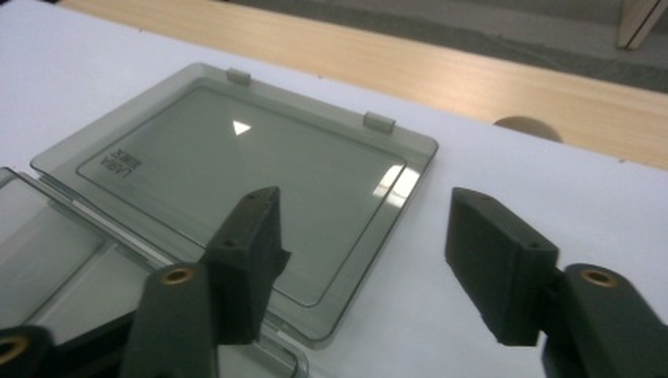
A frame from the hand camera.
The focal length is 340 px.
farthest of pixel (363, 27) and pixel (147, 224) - Pixel (363, 27)
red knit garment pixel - Not in view
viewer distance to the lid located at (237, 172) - 8.3 in
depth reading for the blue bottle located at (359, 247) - No blue bottle in this image
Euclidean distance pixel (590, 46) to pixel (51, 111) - 61.6 in
